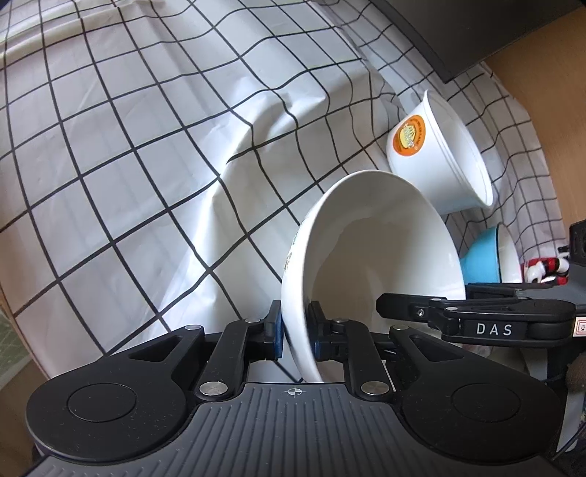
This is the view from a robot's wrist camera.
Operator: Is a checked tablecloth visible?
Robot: yes
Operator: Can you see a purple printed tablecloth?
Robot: no
